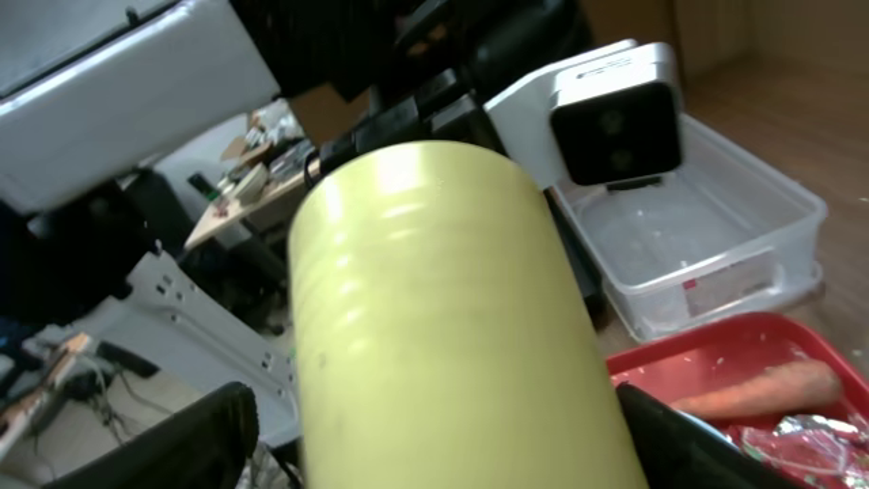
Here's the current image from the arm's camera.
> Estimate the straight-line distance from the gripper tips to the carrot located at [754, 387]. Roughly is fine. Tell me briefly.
Roughly 39 cm.
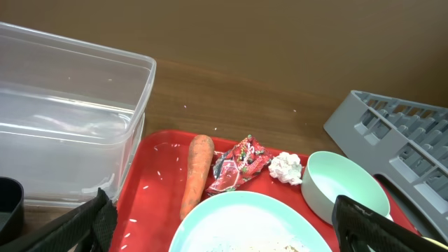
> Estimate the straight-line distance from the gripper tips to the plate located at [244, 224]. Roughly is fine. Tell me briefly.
Roughly 19 cm.
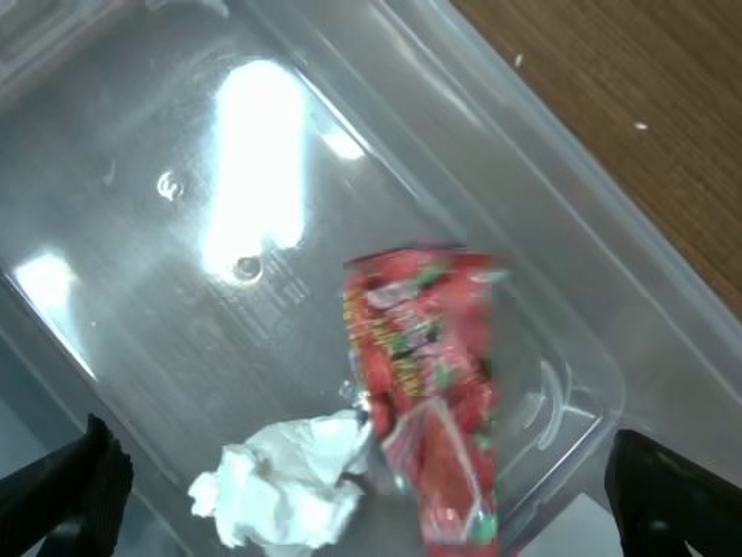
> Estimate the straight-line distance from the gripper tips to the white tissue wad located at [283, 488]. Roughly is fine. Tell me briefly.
Roughly 9 cm.
